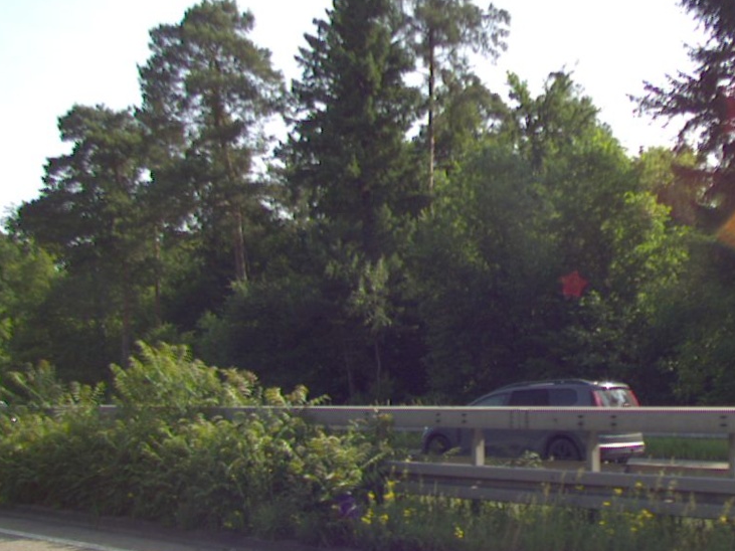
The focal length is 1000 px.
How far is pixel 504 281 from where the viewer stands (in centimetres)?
3913

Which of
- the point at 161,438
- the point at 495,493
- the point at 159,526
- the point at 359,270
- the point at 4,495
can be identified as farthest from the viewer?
the point at 359,270

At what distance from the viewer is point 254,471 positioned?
10.3 m

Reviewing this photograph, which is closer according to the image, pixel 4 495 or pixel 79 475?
pixel 79 475

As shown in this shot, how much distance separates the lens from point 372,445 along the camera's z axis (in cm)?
1002

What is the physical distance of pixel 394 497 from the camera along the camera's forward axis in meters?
9.55

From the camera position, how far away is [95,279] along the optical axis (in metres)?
72.1

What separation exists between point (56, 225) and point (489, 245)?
105 feet

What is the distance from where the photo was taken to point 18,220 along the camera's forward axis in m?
71.3

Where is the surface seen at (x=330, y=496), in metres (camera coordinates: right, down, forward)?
(-0.34, 1.99, 9.25)

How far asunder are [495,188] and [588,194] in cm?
369

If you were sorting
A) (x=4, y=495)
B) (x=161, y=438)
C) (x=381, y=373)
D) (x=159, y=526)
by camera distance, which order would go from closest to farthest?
(x=159, y=526) → (x=161, y=438) → (x=4, y=495) → (x=381, y=373)

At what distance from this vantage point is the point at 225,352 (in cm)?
5317

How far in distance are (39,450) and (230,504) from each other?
4.00m

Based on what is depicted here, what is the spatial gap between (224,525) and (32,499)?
430cm

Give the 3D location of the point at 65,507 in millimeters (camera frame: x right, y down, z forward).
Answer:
(-3791, 2852, 12793)

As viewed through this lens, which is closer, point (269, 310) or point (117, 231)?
point (269, 310)

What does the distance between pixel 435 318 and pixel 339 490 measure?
32298 mm

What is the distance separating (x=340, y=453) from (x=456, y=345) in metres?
30.7

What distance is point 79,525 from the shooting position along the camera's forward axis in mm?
12167

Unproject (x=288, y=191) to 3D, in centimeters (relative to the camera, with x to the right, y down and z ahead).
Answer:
(-376, -390, 5000)

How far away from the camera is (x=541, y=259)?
40.6 meters
